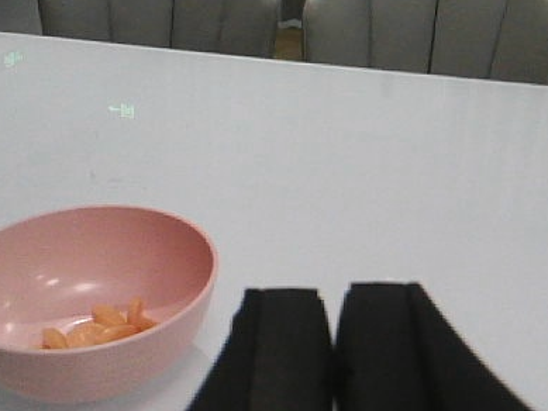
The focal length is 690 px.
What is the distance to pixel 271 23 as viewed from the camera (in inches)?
48.90

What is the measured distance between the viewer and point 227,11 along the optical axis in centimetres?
131.2

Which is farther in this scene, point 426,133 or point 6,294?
point 426,133

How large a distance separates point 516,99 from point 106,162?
0.477m

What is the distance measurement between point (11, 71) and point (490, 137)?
55.5 cm

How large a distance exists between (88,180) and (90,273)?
0.181 m

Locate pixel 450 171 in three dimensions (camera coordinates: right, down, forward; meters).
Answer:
(0.160, -0.031, 0.620)

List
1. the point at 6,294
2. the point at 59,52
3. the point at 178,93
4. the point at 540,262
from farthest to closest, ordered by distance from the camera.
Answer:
the point at 59,52 → the point at 178,93 → the point at 540,262 → the point at 6,294

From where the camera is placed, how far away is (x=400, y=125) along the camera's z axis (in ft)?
2.343

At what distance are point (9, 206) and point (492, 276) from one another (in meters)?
0.361

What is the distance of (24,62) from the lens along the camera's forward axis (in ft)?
2.828

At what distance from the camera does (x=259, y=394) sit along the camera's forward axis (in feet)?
0.293

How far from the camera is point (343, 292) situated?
1.498 ft

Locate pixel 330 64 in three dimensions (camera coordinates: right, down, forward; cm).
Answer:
(10.1, -25.5, 123.0)

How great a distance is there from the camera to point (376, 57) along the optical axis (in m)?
1.271

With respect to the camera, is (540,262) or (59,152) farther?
(59,152)

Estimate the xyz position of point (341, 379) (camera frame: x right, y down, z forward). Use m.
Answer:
(0.009, 0.023, 0.096)

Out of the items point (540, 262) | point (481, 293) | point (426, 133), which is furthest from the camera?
point (426, 133)

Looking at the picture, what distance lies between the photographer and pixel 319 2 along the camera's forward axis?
119.1 centimetres

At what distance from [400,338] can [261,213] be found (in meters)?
0.446

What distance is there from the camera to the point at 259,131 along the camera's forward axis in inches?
27.13

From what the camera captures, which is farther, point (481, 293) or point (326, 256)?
point (326, 256)

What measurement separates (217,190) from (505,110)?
14.62 inches
